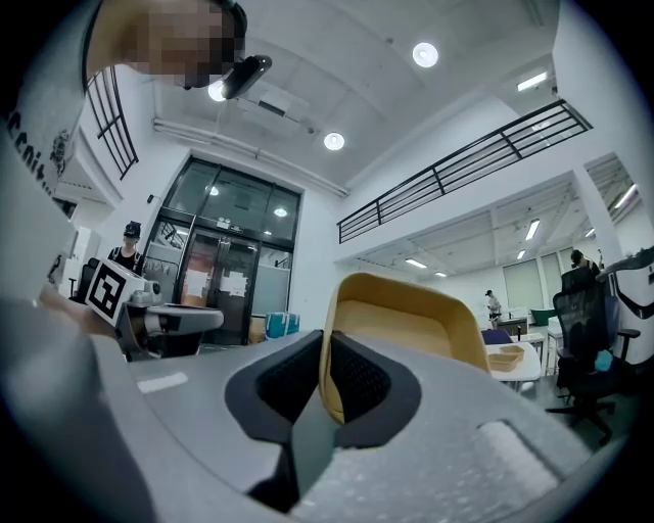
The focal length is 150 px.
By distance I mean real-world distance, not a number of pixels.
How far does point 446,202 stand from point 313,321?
3.733 meters

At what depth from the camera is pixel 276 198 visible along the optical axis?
4.310 metres

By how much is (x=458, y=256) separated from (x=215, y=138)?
772.8 cm

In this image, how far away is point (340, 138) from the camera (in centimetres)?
324.6

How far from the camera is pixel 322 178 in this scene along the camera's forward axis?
14.535ft

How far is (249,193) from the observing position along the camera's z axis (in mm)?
3904

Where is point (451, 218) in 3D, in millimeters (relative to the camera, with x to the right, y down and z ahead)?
(1955, -618, 2013)

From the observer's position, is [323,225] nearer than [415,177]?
No

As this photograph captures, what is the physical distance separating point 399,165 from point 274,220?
3.564 m

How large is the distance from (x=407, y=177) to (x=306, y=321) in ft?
13.618

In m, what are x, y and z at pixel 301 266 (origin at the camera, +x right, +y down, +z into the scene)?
(-0.625, 0.221, 3.909)

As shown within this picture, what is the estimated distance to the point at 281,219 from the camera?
426.5 centimetres

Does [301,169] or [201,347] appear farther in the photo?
[301,169]

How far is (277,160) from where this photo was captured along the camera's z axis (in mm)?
3795

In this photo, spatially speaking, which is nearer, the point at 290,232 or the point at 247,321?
the point at 247,321

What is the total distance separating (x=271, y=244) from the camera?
3866 millimetres

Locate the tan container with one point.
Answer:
[409, 327]

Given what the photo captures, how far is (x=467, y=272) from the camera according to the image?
16.096ft
